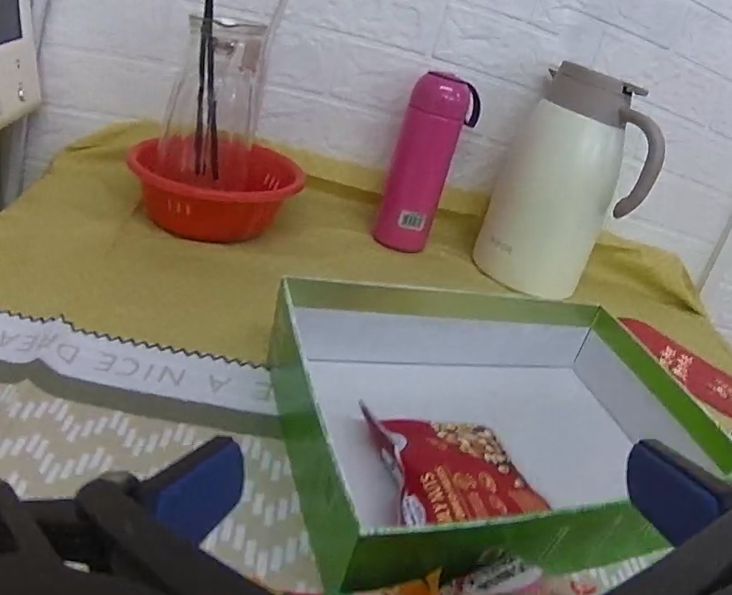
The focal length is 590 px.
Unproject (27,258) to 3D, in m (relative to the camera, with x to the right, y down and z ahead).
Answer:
(-0.297, -0.034, 0.456)

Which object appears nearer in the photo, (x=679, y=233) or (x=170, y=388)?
(x=170, y=388)

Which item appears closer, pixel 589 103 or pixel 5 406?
pixel 5 406

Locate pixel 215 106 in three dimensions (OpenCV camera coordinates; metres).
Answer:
(-0.147, -0.180, 0.535)

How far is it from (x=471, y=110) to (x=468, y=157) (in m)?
0.072

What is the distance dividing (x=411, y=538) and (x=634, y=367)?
0.290 metres

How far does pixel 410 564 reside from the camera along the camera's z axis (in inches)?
9.70

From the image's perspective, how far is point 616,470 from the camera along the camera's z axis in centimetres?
40.3

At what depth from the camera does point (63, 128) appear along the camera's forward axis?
66.0 cm

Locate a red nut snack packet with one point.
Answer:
(459, 469)

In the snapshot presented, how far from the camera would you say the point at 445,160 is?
63.0cm

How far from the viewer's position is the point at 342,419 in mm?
394

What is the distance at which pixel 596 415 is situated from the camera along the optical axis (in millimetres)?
462

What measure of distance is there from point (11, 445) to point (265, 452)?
6.17 inches

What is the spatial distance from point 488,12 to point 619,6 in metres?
0.165

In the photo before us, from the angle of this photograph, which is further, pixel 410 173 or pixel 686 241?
pixel 686 241

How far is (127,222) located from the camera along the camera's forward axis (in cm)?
55.5

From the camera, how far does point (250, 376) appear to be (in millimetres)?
406
